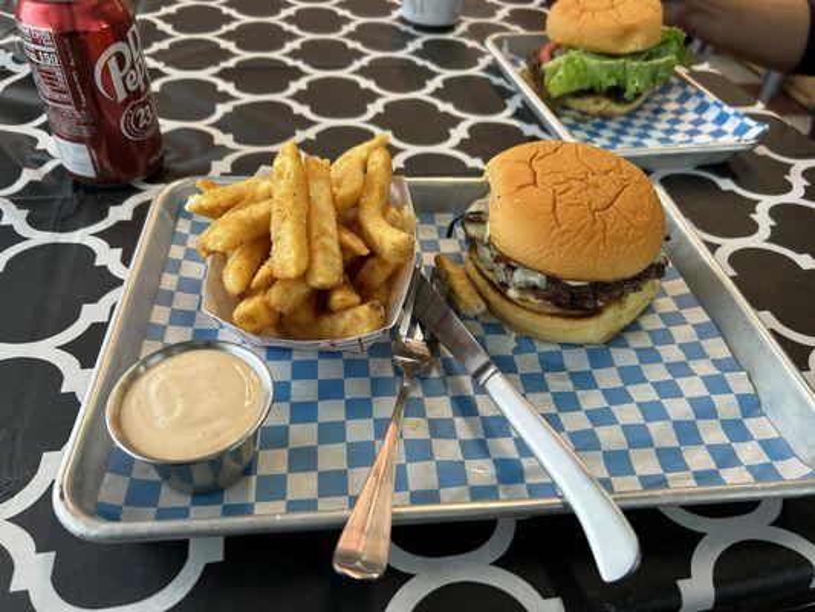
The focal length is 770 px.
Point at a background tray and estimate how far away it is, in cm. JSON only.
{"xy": [649, 124], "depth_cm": 68.4}
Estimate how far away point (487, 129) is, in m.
0.651
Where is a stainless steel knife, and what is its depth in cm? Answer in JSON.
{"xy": [539, 439], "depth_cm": 35.6}
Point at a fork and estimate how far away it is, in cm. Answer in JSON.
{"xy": [379, 482], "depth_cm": 34.6}
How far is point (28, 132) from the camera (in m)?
0.594
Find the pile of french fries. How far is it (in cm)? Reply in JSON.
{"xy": [309, 242], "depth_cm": 39.0}
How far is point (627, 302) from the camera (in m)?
0.451
